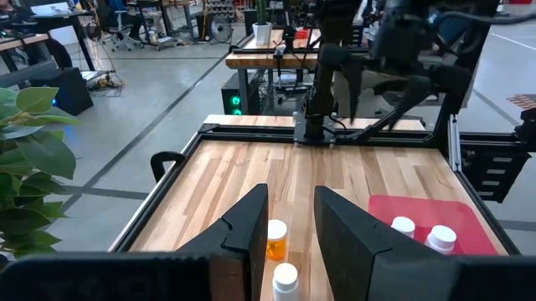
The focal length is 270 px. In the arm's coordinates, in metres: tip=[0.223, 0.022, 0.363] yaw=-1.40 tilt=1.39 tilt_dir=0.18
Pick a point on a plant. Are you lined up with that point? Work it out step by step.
Plant: pixel (36, 155)
Going straight down, the gripper lands: below the image
Offset right in the image ≈ -0.156 m
Offset up in the image ≈ 0.057 m
Image right, in the arm's axes = (cos(yaw), sin(yaw)) = (cos(-1.40), sin(-1.40)) = (0.170, -0.985)
Image up, in the arm's axes = (-sin(yaw), cos(yaw)) = (0.985, 0.170)
Move = offset right * image right + offset up * image up = -0.156 * (0.170, -0.985) + 0.057 * (0.985, 0.170) = (0.030, 0.163) m
Target = tip + move = (0.223, 0.022) + (0.030, 0.163) = (0.253, 0.185) m
Distance to move = sqrt(0.030^2 + 0.163^2) = 0.166 m
Lined up (within 0.02 m)? 0.166 >= 0.02, so no
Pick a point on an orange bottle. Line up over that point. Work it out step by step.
Orange bottle: pixel (276, 246)
Going straight down, the gripper lands: below the image
Offset right in the image ≈ -0.016 m
Offset up in the image ≈ 0.251 m
Image right, in the arm's axes = (cos(yaw), sin(yaw)) = (cos(-1.40), sin(-1.40)) = (0.170, -0.985)
Image up, in the arm's axes = (-sin(yaw), cos(yaw)) = (0.985, 0.170)
Move = offset right * image right + offset up * image up = -0.016 * (0.170, -0.985) + 0.251 * (0.985, 0.170) = (0.245, 0.058) m
Target = tip + move = (0.223, 0.022) + (0.245, 0.058) = (0.468, 0.080) m
Distance to move = sqrt(0.245^2 + 0.058^2) = 0.252 m
Lined up before the move (within 0.02 m)? 0.252 >= 0.02, so no
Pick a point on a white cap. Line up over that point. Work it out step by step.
White cap: pixel (406, 225)
Going straight down, the gripper lands: below the image
Offset right in the image ≈ 0.214 m
Offset up in the image ≈ 0.262 m
Image right, in the arm's axes = (cos(yaw), sin(yaw)) = (cos(-1.40), sin(-1.40)) = (0.170, -0.985)
Image up, in the arm's axes = (-sin(yaw), cos(yaw)) = (0.985, 0.170)
Move = offset right * image right + offset up * image up = 0.214 * (0.170, -0.985) + 0.262 * (0.985, 0.170) = (0.294, -0.166) m
Target = tip + move = (0.223, 0.022) + (0.294, -0.166) = (0.517, -0.144) m
Distance to move = sqrt(0.294^2 + (-0.166)^2) = 0.338 m
Lined up before the move (within 0.02 m)? 0.338 >= 0.02, so no
